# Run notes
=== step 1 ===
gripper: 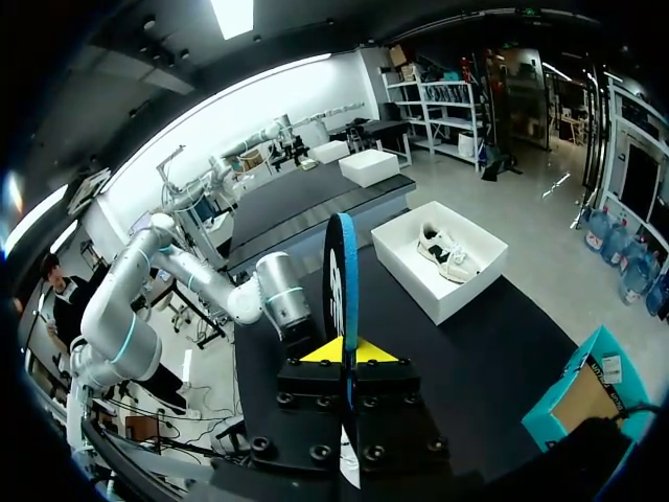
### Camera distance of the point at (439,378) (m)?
approximately 0.48 m

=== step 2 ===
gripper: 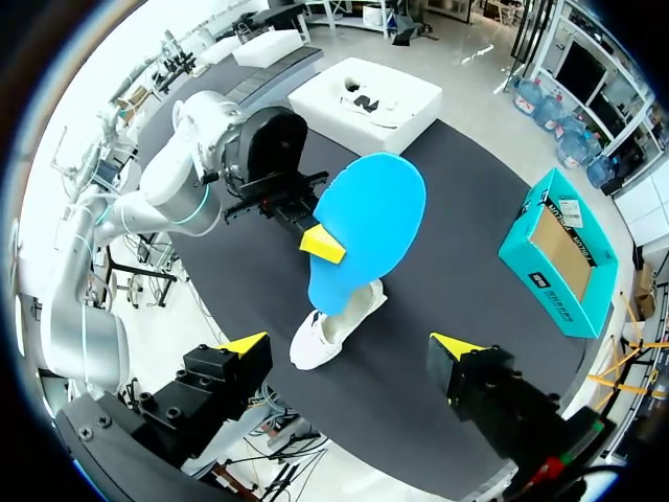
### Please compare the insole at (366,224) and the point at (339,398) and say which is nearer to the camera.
the insole at (366,224)

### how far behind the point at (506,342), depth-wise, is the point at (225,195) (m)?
approximately 0.21 m

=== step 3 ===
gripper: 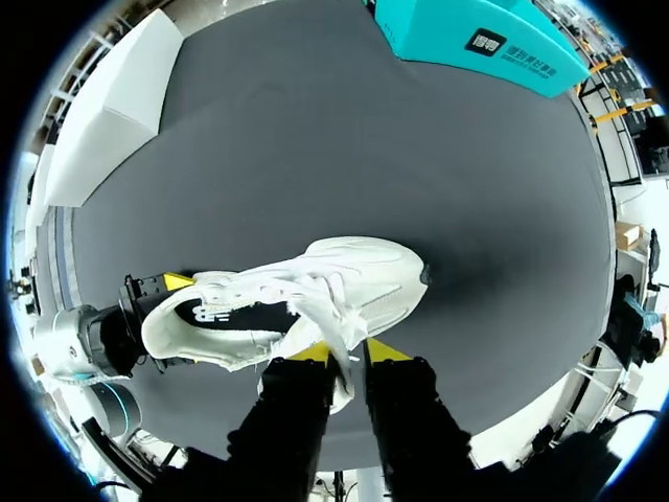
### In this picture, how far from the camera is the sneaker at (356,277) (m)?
approximately 0.17 m

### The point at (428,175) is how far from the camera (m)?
approximately 0.24 m

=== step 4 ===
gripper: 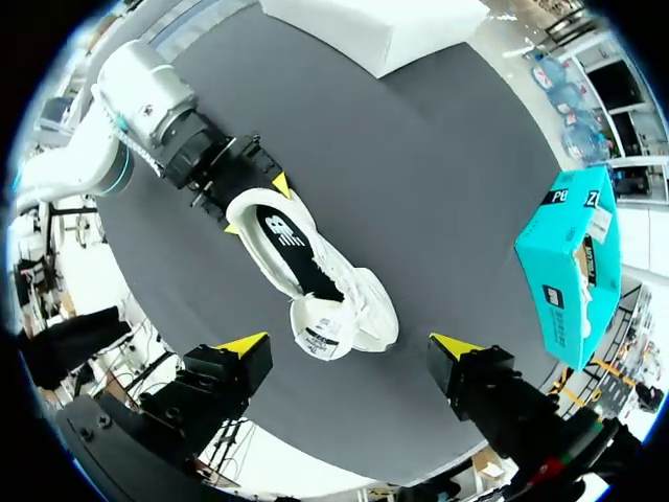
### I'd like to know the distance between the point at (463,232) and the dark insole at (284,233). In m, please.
approximately 0.28 m

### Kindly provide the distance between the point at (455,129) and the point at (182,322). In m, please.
approximately 0.63 m

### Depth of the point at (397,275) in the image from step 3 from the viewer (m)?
approximately 0.18 m

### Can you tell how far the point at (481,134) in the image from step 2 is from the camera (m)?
approximately 1.40 m

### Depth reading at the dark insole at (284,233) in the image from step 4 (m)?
approximately 0.28 m

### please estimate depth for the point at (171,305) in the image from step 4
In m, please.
approximately 0.32 m

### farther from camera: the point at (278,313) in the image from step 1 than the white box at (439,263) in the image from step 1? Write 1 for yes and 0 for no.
0

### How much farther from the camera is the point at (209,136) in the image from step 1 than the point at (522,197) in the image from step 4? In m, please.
2.84 m

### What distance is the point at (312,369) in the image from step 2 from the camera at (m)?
approximately 0.51 m

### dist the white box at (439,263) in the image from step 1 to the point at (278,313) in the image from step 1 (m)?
approximately 0.55 m

